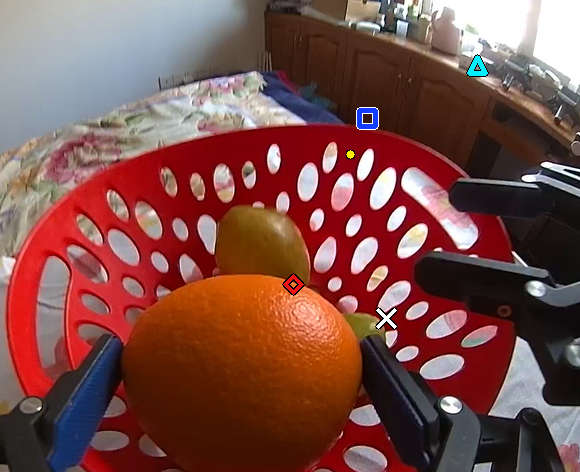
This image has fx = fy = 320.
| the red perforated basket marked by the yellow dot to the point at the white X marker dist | 0.115 meters |
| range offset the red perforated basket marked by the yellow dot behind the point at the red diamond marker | 0.117 meters |
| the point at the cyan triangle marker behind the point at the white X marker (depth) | 0.804 meters |
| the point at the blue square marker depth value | 1.553 meters |
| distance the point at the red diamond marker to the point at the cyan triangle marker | 1.386 meters |
